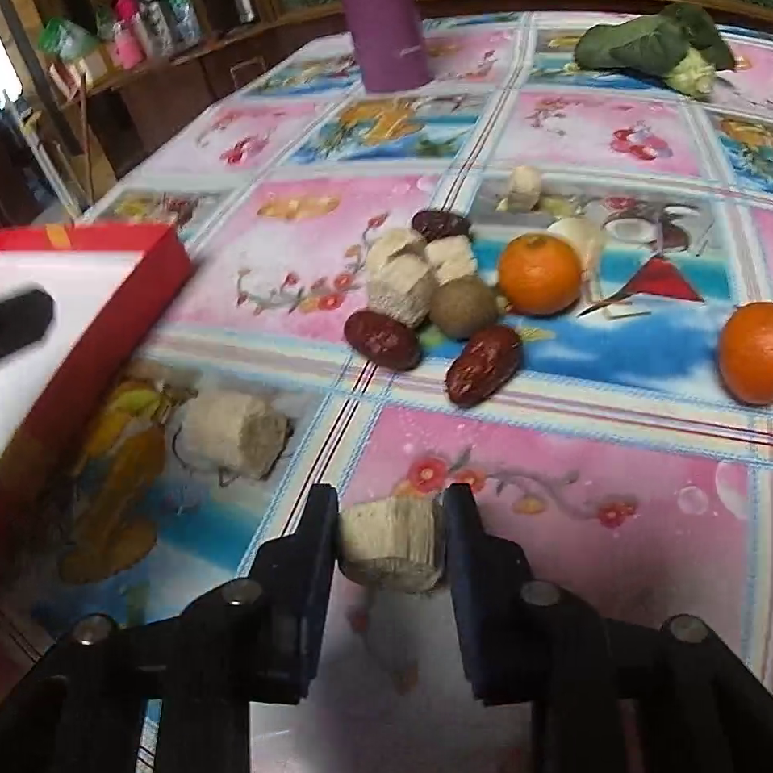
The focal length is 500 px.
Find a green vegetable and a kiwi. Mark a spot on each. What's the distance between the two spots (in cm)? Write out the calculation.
Green vegetable: pixel (690, 78), depth ≈ 27.6 cm
Kiwi: pixel (461, 307), depth ≈ 16.8 cm
Difference across the image ≈ 28.9 cm
Depth difference = 27.6 − 16.8 = 10.8 cm
Total distance = √(difference across the image² + depth difference²) = √(28.9² + 10.8²) = 30.9 cm
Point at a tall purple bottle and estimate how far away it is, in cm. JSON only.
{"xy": [394, 19], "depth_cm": 32.9}
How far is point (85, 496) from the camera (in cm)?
16.9
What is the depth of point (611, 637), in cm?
6.9
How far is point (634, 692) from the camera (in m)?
0.06
